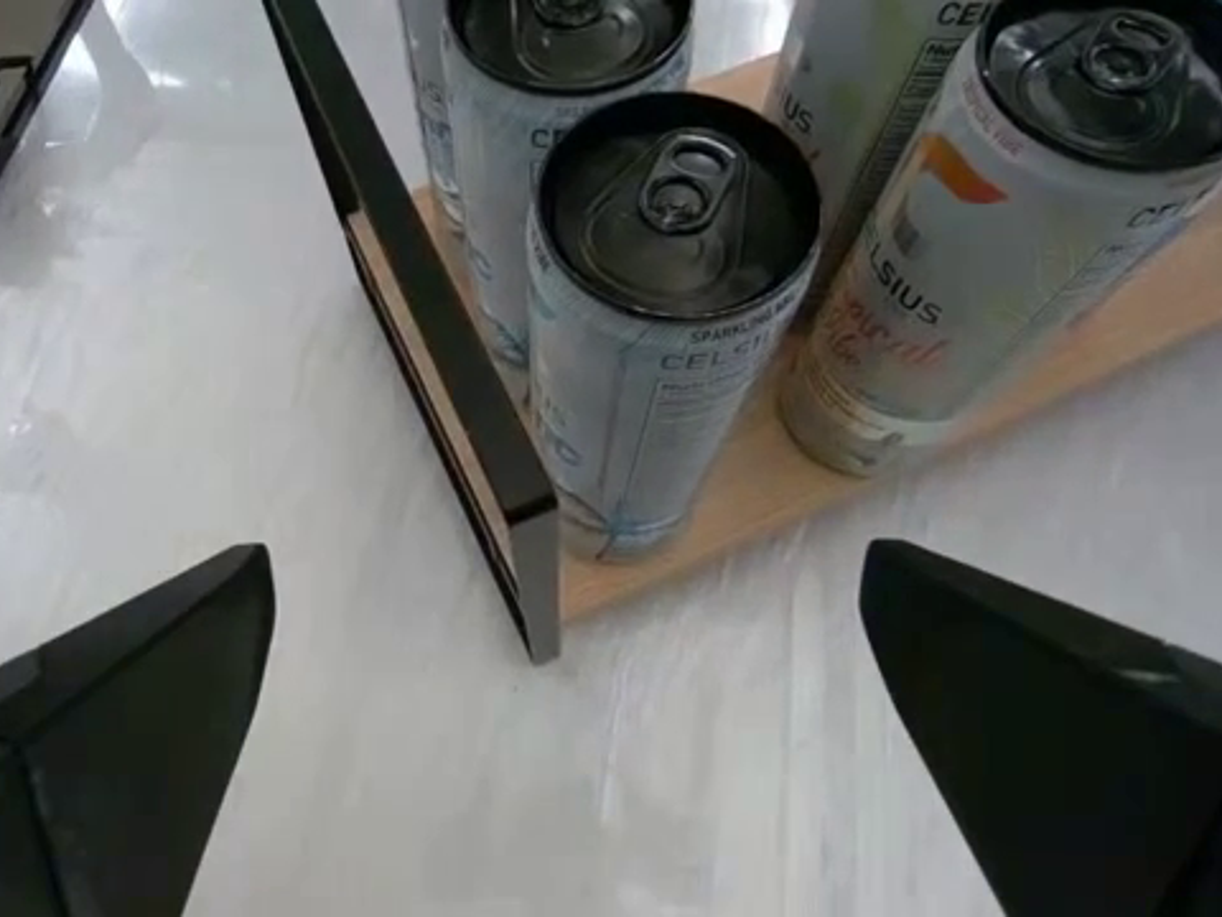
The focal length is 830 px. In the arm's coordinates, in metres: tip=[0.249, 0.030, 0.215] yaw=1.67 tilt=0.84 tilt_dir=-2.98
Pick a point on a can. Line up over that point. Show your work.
Can: at (1095, 118)
Spot straight below the gripper: (568, 788)
Offset right in the picture ≈ 0.109 m
Offset up in the picture ≈ 0.101 m
Picture right, in the arm's axes = (cos(yaw), sin(yaw)) = (cos(1.67), sin(1.67)) = (-0.099, 0.995)
Picture up, in the arm's axes = (-sin(yaw), cos(yaw)) = (-0.995, -0.099)
Move = offset right × picture right + offset up × picture up = 0.109 × (-0.099, 0.995) + 0.101 × (-0.995, -0.099) = (-0.111, 0.098) m
New position = tip + move = (0.249, 0.030) + (-0.111, 0.098) = (0.138, 0.128) m
Length of the move = √((-0.111)² + 0.098²) = 0.148 m
Already lined up (within 0.02 m)? 0.148 ≥ 0.02, so no
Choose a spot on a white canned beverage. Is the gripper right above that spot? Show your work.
White canned beverage: at (548, 59)
Spot straight below the gripper: (568, 788)
Offset right in the picture ≈ 0.001 m
Offset up in the picture ≈ 0.122 m
Picture right, in the arm's axes = (cos(yaw), sin(yaw)) = (cos(1.67), sin(1.67)) = (-0.099, 0.995)
Picture up, in the arm's axes = (-sin(yaw), cos(yaw)) = (-0.995, -0.099)
Move = offset right × picture right + offset up × picture up = 0.001 × (-0.099, 0.995) + 0.122 × (-0.995, -0.099) = (-0.121, -0.011) m
New position = tip + move = (0.249, 0.030) + (-0.121, -0.011) = (0.128, 0.019) m
Length of the move = √((-0.121)² + (-0.011)²) = 0.121 m
Lined up (within 0.02 m)? 0.121 ≥ 0.02, so no
